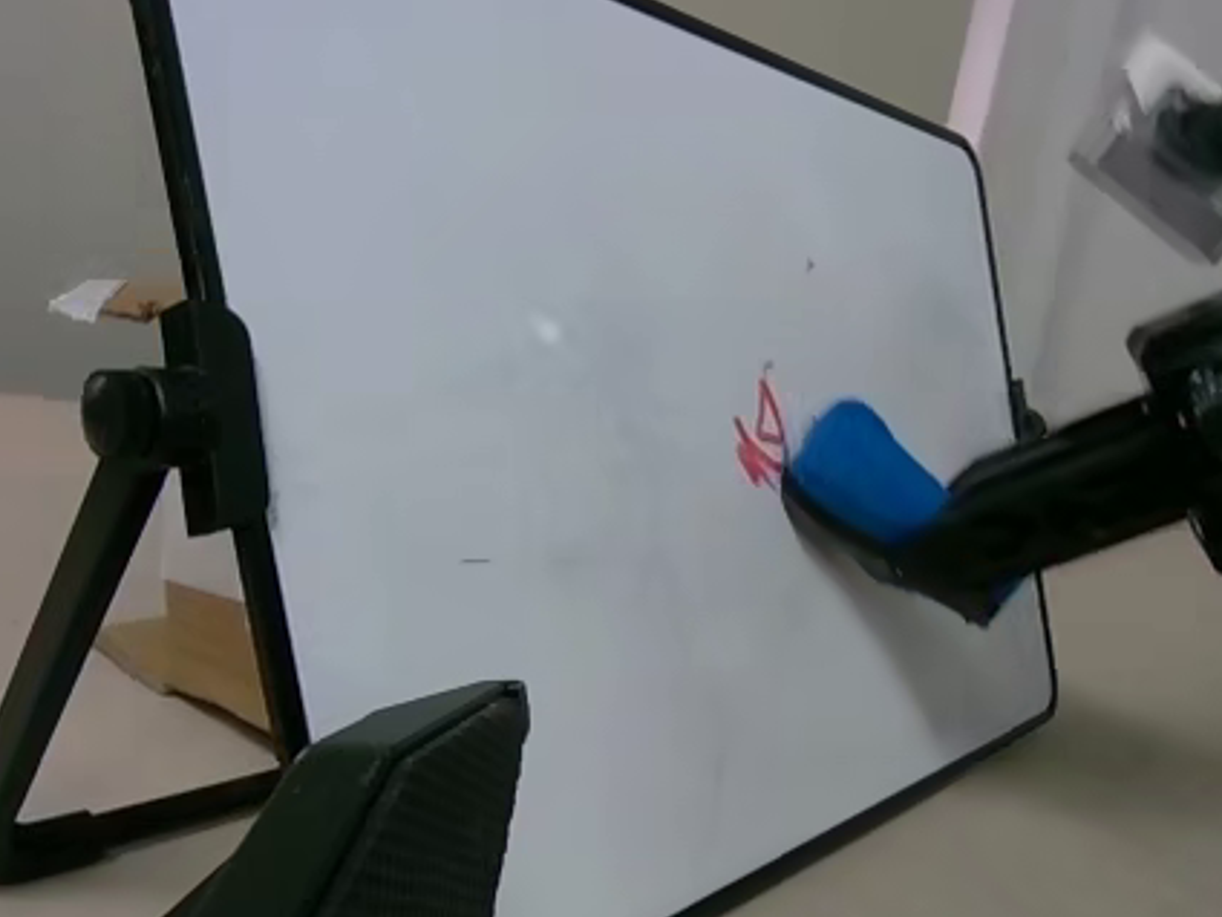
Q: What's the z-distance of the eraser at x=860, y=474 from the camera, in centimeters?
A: Around 27 cm.
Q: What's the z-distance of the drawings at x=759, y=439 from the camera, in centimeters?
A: Around 27 cm.
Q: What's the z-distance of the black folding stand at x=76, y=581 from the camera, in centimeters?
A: Around 17 cm.
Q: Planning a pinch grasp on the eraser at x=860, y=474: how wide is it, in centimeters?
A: Roughly 4 cm.
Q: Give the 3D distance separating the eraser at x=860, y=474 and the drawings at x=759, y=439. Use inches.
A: About 1 in, straight-line.
